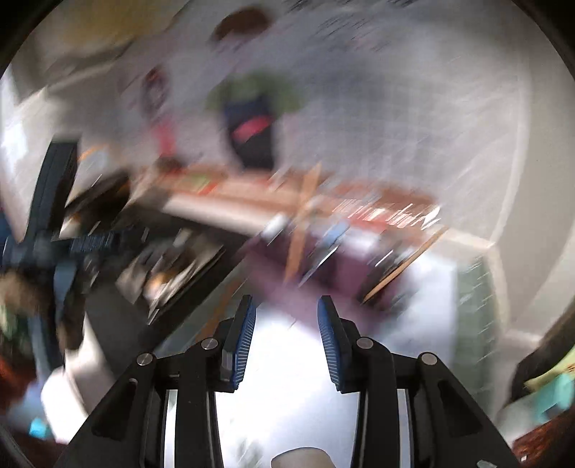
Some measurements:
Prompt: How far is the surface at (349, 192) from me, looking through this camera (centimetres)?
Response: 41.1 cm

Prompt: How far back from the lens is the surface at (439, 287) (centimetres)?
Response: 31.4 cm

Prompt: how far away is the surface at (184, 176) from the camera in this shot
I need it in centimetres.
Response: 65.8 cm

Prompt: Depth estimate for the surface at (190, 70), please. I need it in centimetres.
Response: 39.7 cm

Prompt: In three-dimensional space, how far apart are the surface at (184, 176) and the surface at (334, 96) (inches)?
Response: 21.5 in

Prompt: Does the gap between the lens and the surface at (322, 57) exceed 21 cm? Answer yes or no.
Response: Yes

